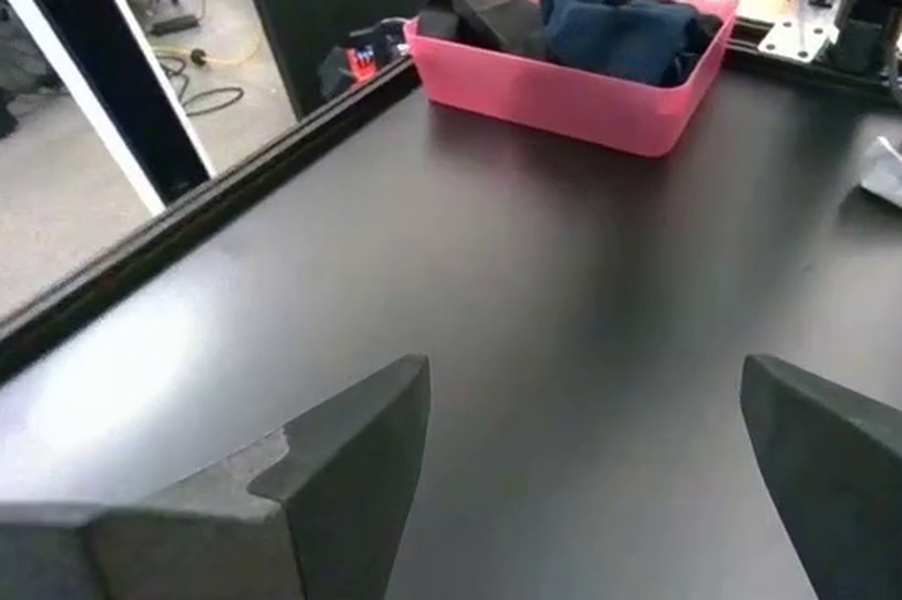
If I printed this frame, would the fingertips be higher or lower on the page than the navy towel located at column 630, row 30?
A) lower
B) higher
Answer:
A)
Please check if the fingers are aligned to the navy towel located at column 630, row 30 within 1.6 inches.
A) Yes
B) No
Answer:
B)
